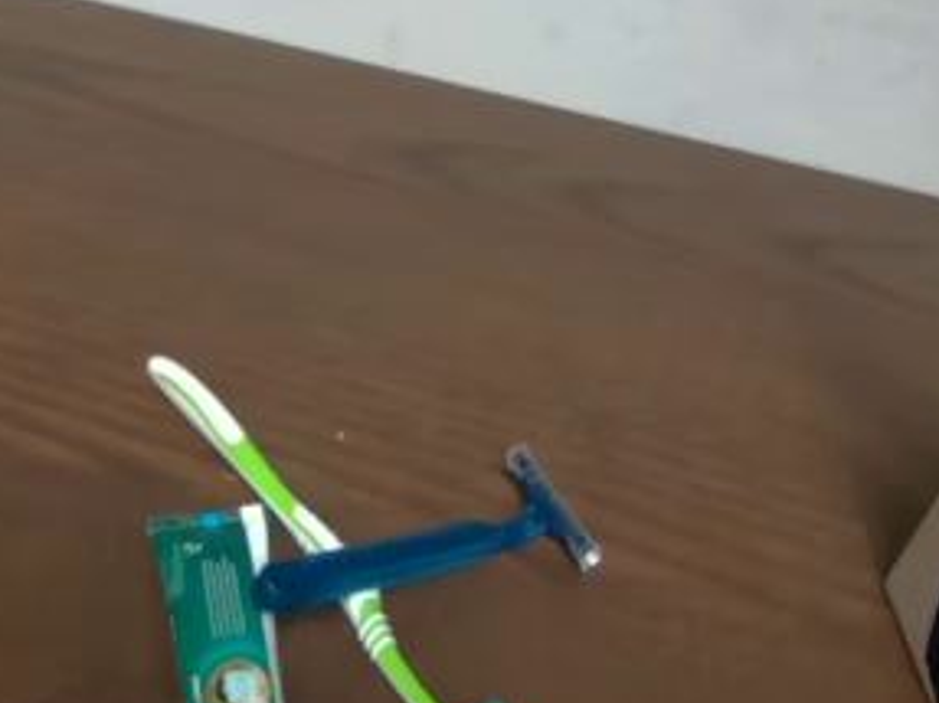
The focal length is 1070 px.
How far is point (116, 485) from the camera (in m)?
0.319
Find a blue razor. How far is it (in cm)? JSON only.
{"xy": [312, 580], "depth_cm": 28.5}
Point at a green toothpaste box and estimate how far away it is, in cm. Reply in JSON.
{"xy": [211, 544], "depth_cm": 29.3}
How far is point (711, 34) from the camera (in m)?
0.586
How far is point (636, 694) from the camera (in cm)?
29.2
